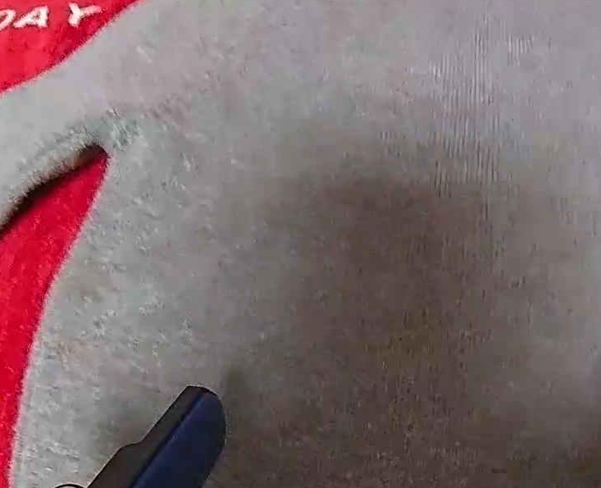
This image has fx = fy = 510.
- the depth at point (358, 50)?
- 19.1 centimeters
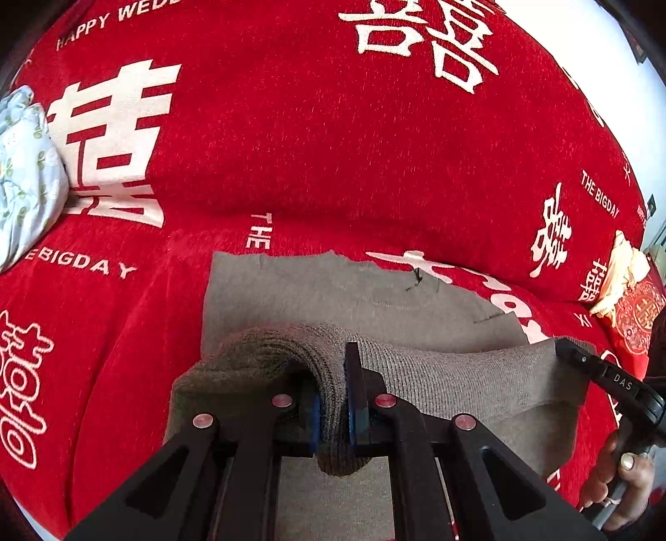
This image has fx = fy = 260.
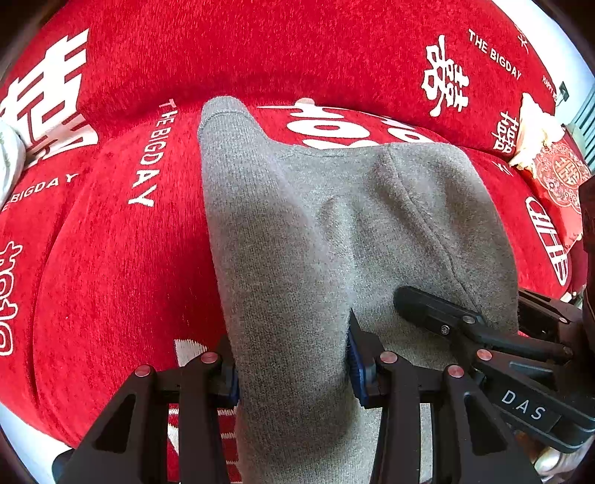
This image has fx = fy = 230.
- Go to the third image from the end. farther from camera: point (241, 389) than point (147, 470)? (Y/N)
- Y
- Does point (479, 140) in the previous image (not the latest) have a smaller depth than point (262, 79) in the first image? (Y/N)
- N
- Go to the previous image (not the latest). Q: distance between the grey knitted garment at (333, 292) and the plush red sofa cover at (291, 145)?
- 18.4 centimeters
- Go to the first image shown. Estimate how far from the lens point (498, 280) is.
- 13.1 centimeters
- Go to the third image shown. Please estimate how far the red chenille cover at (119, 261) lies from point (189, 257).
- 7.0 centimeters
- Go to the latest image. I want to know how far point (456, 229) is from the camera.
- 11.4 centimeters
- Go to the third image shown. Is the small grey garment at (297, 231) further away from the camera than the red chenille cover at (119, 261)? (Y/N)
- N
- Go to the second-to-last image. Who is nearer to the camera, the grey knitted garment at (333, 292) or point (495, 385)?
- point (495, 385)
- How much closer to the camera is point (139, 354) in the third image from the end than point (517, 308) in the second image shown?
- 27.2 centimeters
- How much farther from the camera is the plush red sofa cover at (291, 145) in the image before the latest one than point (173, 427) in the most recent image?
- 17.6 centimeters
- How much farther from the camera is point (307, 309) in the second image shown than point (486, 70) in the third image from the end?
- 9.1 centimeters
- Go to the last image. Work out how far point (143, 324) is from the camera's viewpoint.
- 13.4 centimeters
